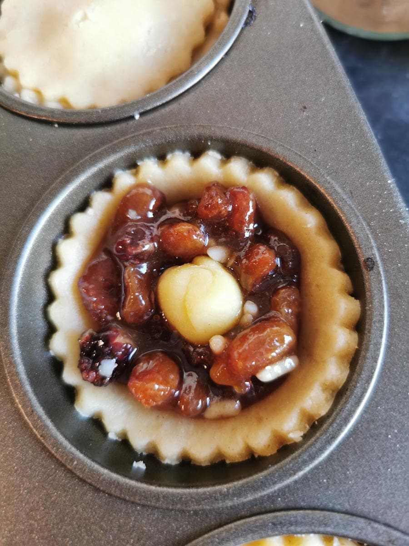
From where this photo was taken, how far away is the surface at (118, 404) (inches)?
5.7 inches from the camera.
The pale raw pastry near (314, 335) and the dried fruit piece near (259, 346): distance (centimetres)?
About 1.4 centimetres, straight-line.
